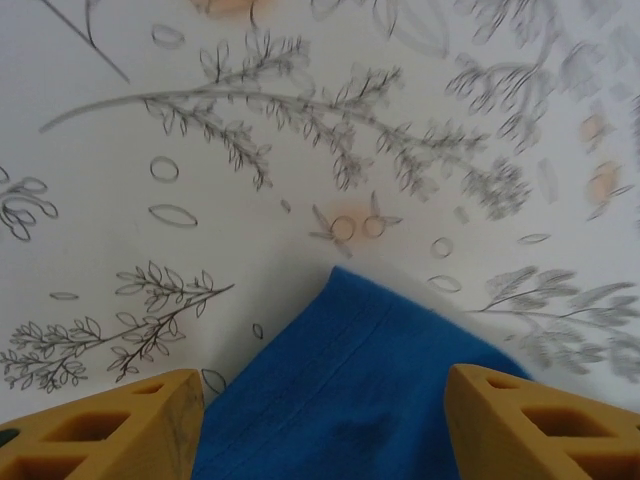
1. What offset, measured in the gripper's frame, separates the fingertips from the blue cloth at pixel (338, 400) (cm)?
0.4 cm right, 1.5 cm down, 1.0 cm forward
